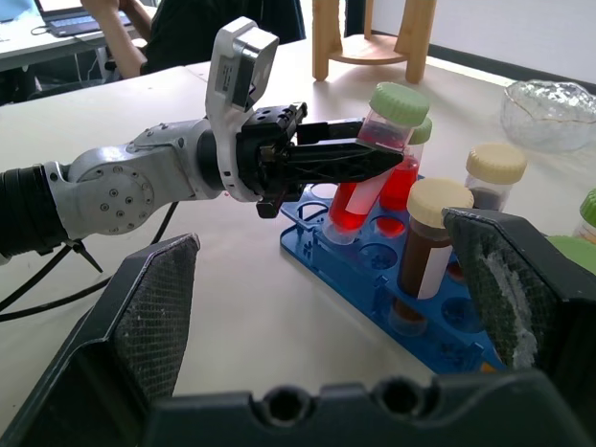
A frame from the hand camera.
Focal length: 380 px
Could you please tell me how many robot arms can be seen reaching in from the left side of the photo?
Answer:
Just one
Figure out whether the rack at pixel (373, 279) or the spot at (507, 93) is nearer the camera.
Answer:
The rack at pixel (373, 279) sits closer.
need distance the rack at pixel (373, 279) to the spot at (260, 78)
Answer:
I'd say 5.8 inches.
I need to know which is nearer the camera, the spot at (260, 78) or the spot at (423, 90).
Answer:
The closer one is the spot at (260, 78).
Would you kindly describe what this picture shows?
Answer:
A robot arm with a black gripper is holding a capped tube of red liquid at a blue rack of other tubes on a white table, with another gripper's fingers in the foreground.
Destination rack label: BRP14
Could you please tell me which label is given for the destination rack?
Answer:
BRP14
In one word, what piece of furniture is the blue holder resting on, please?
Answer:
Table
